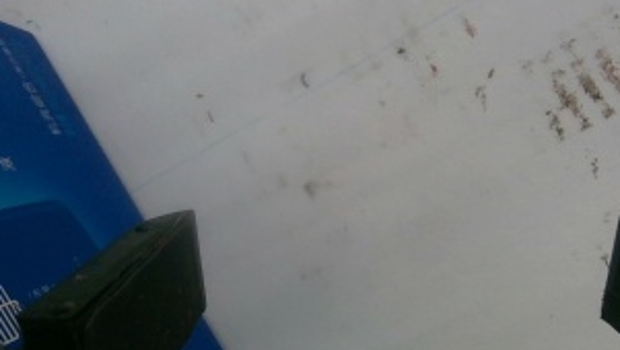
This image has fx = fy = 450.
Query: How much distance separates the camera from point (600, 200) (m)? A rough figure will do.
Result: Around 0.19 m.
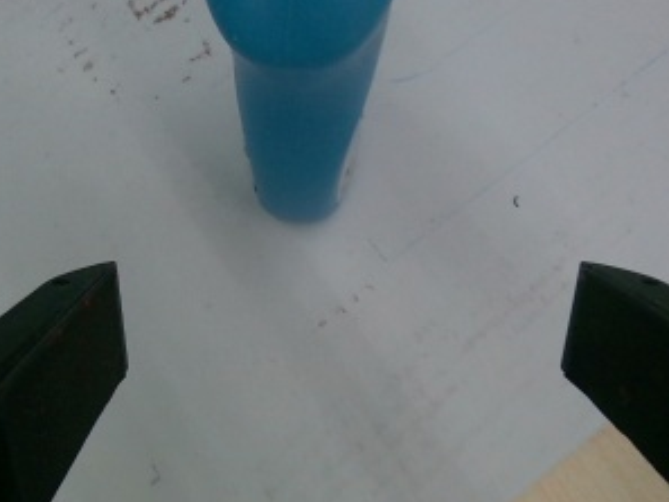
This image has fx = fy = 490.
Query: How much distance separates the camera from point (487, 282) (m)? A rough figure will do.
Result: Around 0.25 m.
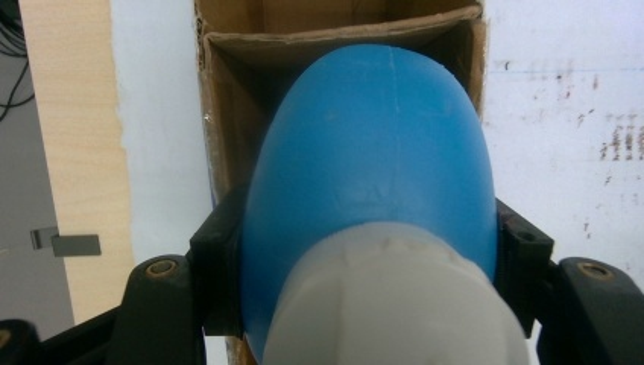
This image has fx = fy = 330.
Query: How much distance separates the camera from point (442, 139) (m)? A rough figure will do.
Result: Around 0.07 m.
